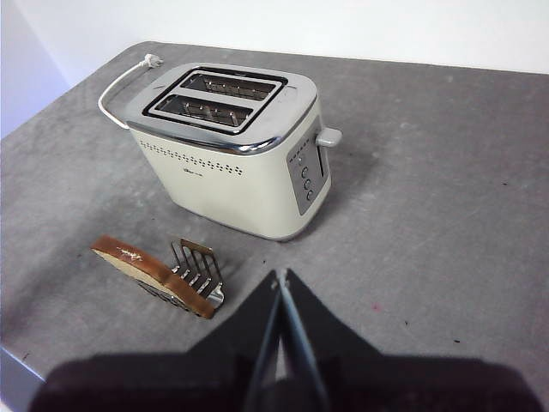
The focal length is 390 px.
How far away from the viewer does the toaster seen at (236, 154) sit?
~0.415 m

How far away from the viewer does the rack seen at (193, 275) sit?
~0.526 m

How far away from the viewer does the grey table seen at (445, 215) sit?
~0.513 m

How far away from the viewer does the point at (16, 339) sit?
~0.515 m

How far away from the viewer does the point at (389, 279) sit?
~0.467 m

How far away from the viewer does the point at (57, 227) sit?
~0.647 m

